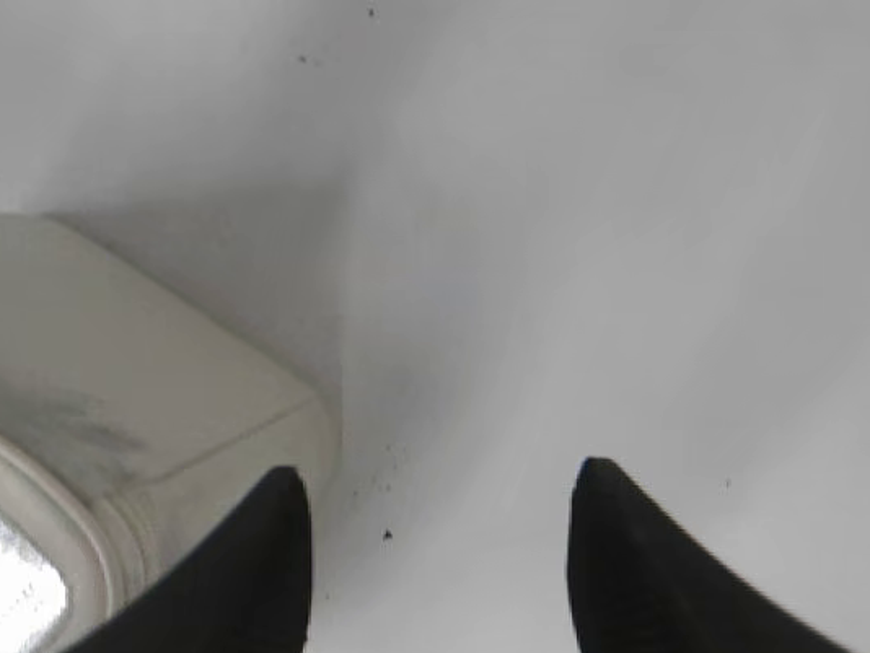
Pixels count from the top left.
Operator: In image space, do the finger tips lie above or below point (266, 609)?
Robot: Above
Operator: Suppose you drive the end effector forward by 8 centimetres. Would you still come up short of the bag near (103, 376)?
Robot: Yes
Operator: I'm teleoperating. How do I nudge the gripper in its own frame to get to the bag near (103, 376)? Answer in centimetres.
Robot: Left by 9.4 centimetres, down by 2.6 centimetres and forward by 11.0 centimetres
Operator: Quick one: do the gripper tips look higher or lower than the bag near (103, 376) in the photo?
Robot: Lower
